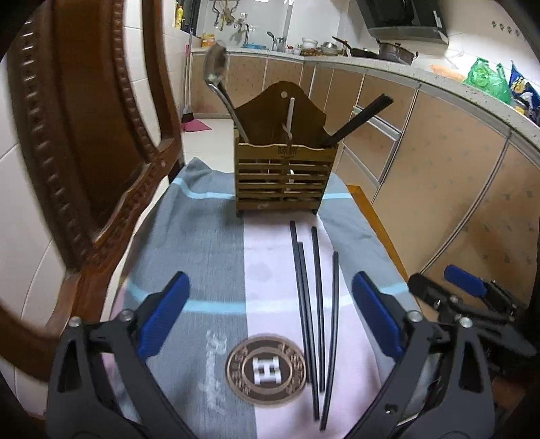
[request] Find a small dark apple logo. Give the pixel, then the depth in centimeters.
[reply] can't see any small dark apple logo
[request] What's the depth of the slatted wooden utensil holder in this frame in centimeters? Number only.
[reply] 29.3
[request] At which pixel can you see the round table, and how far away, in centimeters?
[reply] not in the image
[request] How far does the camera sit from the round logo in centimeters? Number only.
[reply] 16.6
